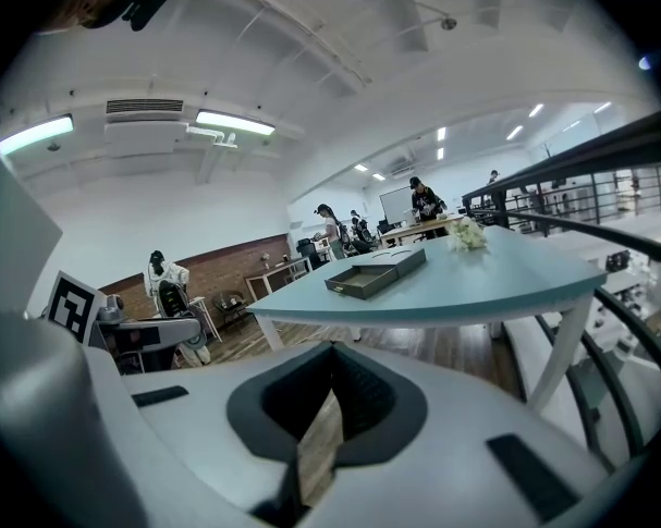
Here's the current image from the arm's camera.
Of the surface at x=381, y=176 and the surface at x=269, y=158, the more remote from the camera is the surface at x=381, y=176.
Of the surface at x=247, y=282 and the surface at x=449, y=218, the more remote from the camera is the surface at x=247, y=282.
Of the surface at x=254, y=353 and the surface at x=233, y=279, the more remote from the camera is the surface at x=233, y=279.
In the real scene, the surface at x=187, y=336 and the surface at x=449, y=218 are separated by 2.56 metres, point to point.
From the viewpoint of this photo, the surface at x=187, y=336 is 0.14 metres away.
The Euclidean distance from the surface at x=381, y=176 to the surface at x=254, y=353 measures 5.97 metres.
